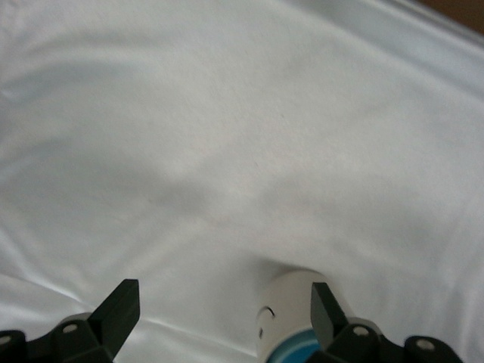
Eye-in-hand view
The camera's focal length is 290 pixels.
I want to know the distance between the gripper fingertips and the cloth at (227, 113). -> 15.0 cm from the fingertips.
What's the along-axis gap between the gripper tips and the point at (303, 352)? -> 2.1 cm forward.
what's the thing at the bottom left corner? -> a black gripper finger
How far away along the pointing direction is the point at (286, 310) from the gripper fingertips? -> 5.7 cm.
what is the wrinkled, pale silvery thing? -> It looks like a sheet of cloth spread over the surface.
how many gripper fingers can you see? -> There are two gripper fingers in view.
